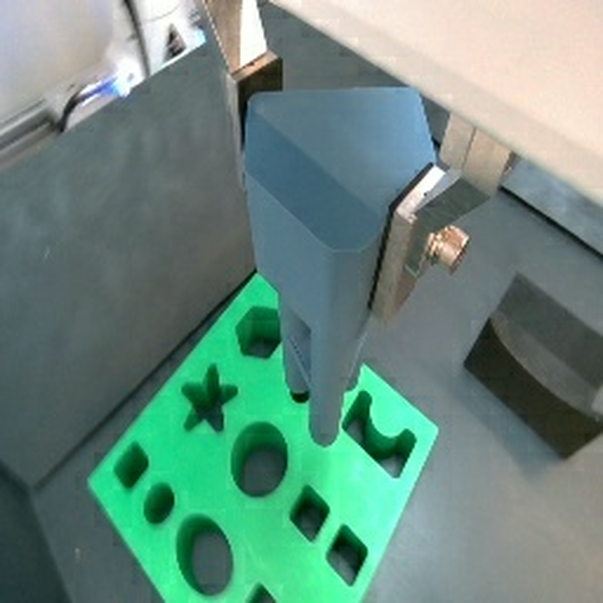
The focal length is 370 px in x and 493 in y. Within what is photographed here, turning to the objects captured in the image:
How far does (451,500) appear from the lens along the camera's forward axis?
0.364m

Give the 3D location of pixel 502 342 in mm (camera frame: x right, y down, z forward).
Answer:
(208, 29, 366)

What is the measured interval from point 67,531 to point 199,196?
295mm

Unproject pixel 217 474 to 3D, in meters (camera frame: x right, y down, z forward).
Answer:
(-0.069, 0.116, 0.332)

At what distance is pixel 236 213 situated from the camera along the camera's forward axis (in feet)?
1.527

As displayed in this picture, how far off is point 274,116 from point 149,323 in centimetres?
32.4

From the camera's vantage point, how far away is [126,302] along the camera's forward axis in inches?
15.79

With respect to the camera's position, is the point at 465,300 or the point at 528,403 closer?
the point at 528,403

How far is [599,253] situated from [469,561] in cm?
36.7

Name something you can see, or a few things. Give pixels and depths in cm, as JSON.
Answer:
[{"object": "curved notch", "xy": [540, 354], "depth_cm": 41.9}]

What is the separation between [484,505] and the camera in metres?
0.361

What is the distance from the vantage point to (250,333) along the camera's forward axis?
0.433 metres

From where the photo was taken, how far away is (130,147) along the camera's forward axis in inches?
14.90

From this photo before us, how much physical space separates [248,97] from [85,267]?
0.961 feet

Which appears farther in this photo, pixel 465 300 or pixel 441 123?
pixel 441 123

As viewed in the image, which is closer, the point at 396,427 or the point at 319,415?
the point at 319,415

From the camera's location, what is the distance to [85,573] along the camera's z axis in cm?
34.5

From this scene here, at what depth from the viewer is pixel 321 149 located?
13.9 cm
